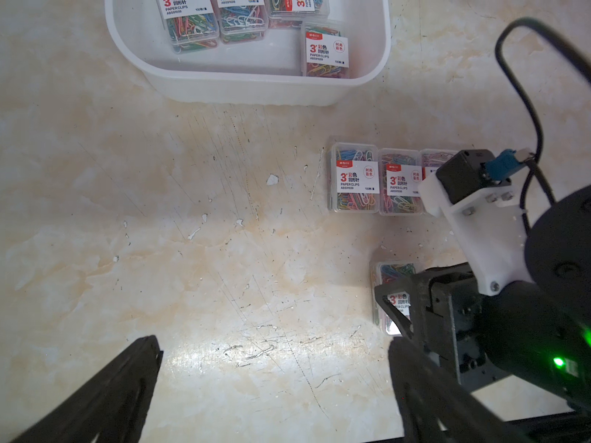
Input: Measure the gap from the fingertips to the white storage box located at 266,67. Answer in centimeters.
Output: Approximately 27 cm.
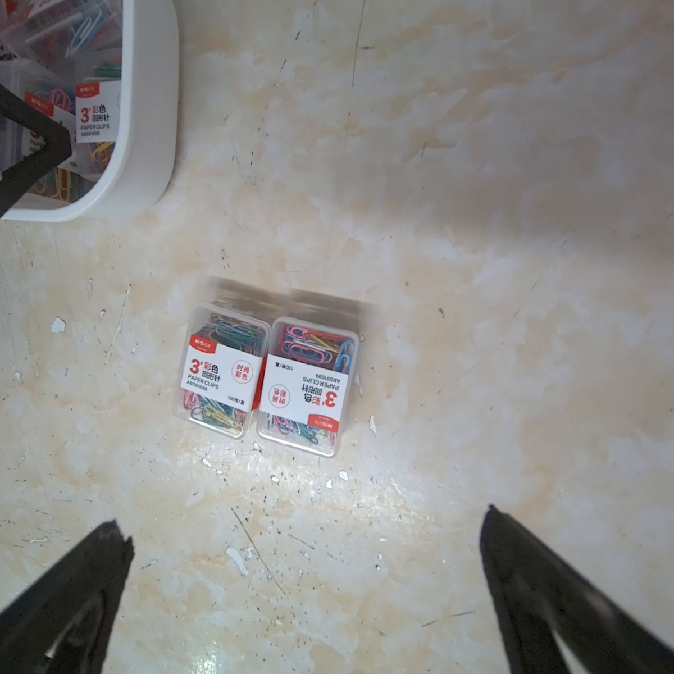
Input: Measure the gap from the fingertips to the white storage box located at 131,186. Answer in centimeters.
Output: Approximately 19 cm.
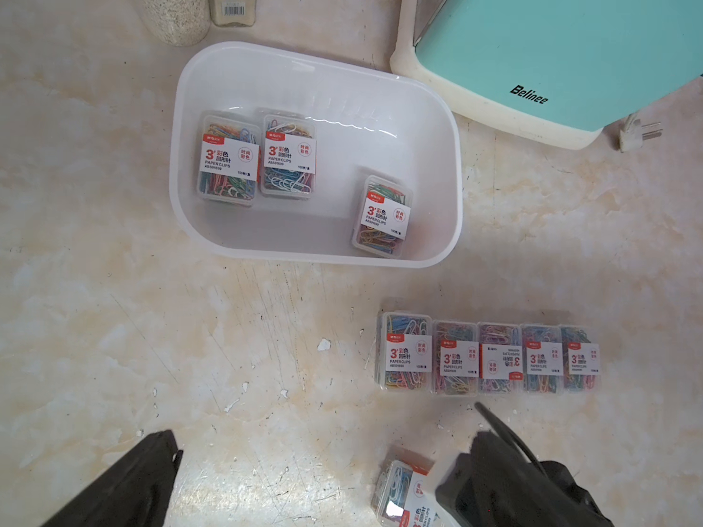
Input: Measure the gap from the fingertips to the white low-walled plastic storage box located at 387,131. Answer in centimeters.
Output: Approximately 32 cm.
